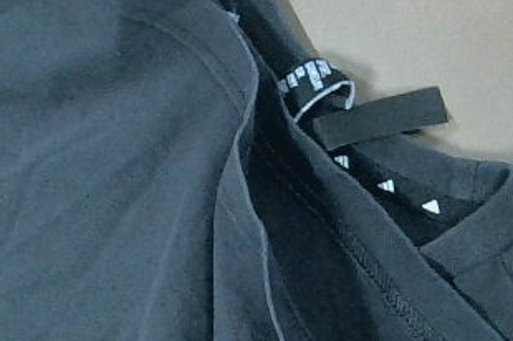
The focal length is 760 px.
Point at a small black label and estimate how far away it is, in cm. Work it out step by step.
Pixel: (376, 115)
Opposite edges: (314, 135), (444, 104)
Size in pixels = √((444 - 314)² + (135 - 104)²) = 134 px
Real size ≈ 4.9 cm
Distance from the camera = focal length × real size / size in pixels = 760 × 4.9 / 134 = 27.8 cm
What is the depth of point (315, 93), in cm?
28.8
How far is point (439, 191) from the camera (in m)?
0.274
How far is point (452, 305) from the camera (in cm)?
26.4
